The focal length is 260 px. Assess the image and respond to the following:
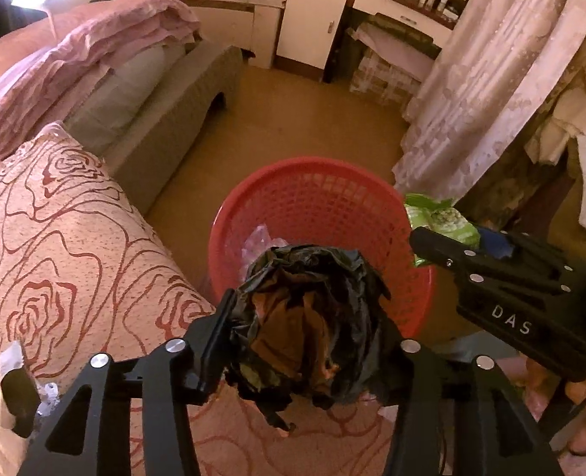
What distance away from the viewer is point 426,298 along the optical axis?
215 millimetres

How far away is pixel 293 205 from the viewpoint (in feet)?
0.89

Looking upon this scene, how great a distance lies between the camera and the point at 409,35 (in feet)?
3.29

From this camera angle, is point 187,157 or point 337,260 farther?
point 187,157

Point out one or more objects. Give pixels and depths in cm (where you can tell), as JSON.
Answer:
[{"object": "packet", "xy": [441, 215], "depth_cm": 17.1}, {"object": "crumpled black plastic bag", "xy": [316, 285], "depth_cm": 9.3}, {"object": "red mesh basket", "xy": [313, 168]}, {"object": "rose-patterned cover", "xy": [55, 246]}, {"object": "lace curtain", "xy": [484, 95]}]

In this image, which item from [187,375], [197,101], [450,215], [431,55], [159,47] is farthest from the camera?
[431,55]

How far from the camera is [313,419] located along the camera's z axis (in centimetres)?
11.8

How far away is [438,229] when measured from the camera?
6.46 inches

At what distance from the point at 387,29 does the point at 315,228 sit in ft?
4.58

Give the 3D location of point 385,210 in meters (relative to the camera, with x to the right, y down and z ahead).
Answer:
(0.099, -0.029, 0.271)

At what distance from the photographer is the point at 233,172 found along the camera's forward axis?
901 mm

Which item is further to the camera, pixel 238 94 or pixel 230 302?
pixel 238 94

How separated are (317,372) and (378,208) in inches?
8.75

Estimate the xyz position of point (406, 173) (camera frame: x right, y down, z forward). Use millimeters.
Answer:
(396, -224, 841)

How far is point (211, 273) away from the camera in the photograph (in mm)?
192

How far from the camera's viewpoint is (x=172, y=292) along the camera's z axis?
136 millimetres

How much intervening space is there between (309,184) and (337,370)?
0.21 meters

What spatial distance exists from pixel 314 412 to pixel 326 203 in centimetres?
20.8
